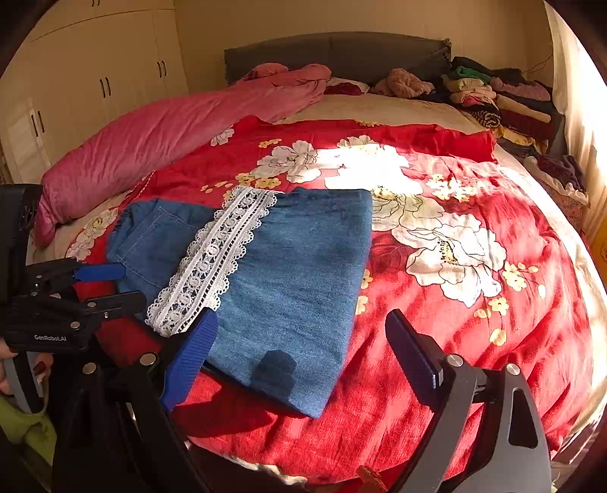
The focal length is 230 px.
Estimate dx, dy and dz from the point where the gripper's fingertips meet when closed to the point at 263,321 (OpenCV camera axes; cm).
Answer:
(-3.2, 2.3, 5.5)

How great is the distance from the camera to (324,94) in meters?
1.418

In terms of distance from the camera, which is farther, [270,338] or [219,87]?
[219,87]

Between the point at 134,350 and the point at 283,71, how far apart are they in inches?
64.54

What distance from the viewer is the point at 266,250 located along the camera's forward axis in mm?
229

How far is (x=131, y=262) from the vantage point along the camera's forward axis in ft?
0.755

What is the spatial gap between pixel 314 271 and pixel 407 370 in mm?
135

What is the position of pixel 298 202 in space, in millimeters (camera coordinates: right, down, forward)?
(-3, -55, 269)

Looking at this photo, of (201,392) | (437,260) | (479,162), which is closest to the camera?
(201,392)

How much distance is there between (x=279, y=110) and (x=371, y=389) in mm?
961

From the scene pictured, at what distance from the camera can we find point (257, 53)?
1.604 metres

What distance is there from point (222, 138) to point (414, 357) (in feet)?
2.397

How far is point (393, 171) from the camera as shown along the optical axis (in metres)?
0.364

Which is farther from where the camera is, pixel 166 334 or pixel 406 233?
pixel 406 233

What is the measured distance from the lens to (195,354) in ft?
0.287

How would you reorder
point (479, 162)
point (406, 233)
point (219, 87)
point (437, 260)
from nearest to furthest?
point (437, 260) < point (406, 233) < point (479, 162) < point (219, 87)

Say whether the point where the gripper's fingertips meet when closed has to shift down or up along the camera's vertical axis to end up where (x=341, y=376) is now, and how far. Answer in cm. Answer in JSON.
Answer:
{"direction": "down", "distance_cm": 5.9}

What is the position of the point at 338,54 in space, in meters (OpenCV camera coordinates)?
(0.318, -1.653, 1.440)

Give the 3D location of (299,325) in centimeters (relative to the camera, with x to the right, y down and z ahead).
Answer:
(-0.2, 6.0, 17.8)

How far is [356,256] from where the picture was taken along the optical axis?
21.4cm

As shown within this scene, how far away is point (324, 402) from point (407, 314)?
0.099 metres

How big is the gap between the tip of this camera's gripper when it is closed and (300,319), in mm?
55

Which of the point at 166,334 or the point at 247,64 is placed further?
the point at 247,64

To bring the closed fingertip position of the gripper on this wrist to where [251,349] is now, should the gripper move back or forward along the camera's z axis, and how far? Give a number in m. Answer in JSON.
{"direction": "forward", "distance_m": 0.040}

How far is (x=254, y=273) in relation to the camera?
213mm

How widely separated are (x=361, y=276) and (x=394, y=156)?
0.323m

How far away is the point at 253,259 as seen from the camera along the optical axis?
0.223m
